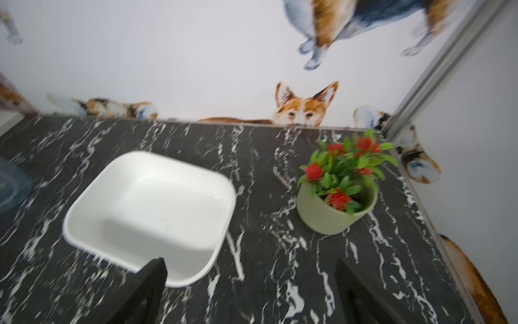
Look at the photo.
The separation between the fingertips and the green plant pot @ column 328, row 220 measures 22cm.
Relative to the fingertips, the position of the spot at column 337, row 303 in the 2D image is lower.
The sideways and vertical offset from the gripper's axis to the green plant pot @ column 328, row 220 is 11cm to the right and 11cm down.
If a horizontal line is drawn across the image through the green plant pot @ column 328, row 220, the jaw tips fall below it.
